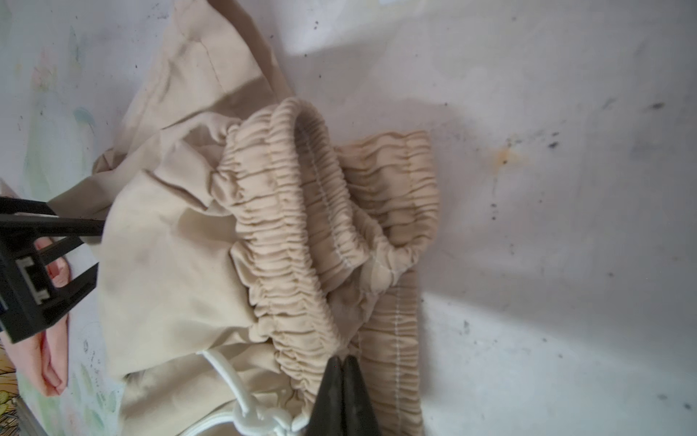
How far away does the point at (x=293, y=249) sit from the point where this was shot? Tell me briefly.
8.7 centimetres.
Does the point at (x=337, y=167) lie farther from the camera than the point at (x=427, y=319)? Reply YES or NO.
NO.
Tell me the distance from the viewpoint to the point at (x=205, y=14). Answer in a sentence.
I'd say 11.7 centimetres.
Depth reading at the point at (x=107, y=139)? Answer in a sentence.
That's 24.3 centimetres.
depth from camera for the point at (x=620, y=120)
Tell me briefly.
Roughly 8.3 centimetres.
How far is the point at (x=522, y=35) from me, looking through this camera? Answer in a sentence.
It's roughly 9.2 centimetres from the lens.
